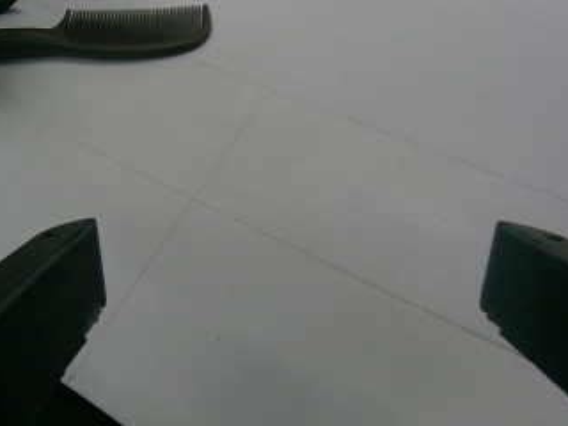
The range from the camera to the comb near (x=93, y=36) is 25.9 centimetres.
In camera coordinates, the point at (x=213, y=126) has a depth of 23.6 centimetres.
Between the point at (x=55, y=217) and the comb near (x=93, y=36), the distance is 13.8 centimetres.
From the lens, the point at (x=416, y=371) is about 17.7 centimetres away.
Between the point at (x=146, y=190) and the point at (x=501, y=375), the one closer to the camera is the point at (x=501, y=375).
The camera sees the point at (x=55, y=217) at a depth of 20.5 centimetres.
